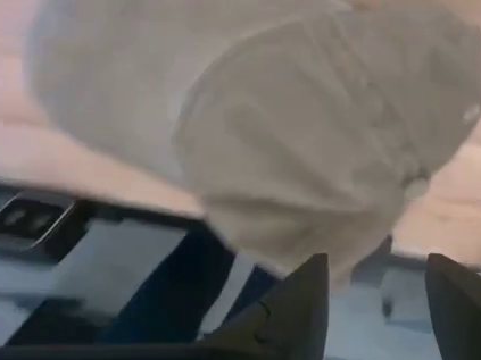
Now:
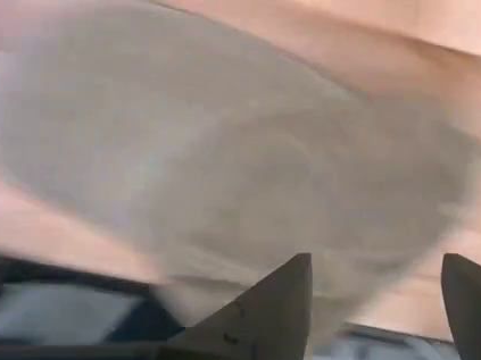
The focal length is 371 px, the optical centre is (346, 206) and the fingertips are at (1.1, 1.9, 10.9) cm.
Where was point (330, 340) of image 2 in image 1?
[366, 265]
